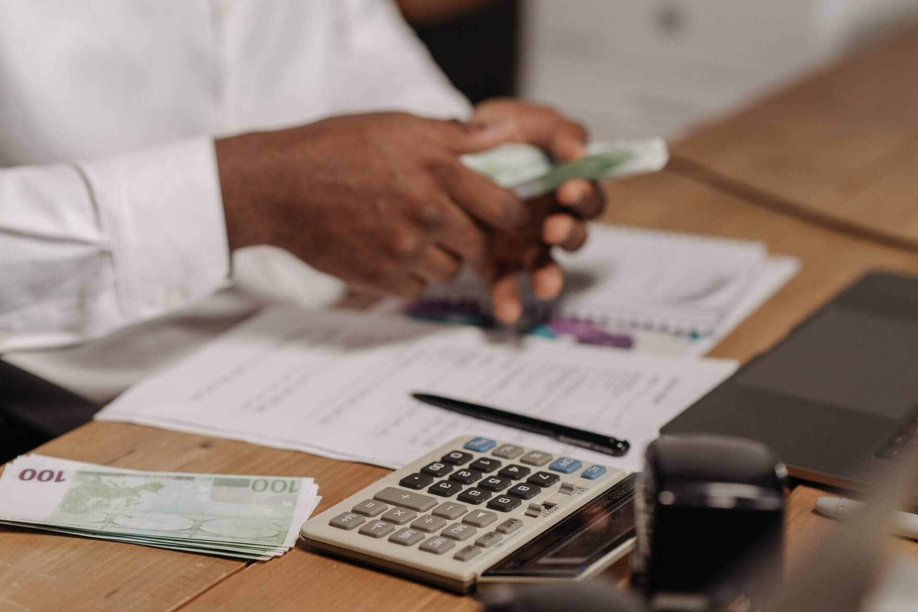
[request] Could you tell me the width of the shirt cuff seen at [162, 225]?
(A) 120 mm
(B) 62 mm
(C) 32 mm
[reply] B
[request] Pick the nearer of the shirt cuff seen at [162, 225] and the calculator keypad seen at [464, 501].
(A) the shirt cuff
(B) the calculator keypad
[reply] B
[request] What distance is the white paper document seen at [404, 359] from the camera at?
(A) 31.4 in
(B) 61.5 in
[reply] A
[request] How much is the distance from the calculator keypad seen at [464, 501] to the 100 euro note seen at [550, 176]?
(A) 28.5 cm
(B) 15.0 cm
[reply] A
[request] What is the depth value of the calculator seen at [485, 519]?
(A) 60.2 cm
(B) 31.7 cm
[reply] A
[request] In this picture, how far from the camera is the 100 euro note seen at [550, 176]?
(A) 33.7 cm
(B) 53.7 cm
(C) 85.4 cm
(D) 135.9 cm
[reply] C
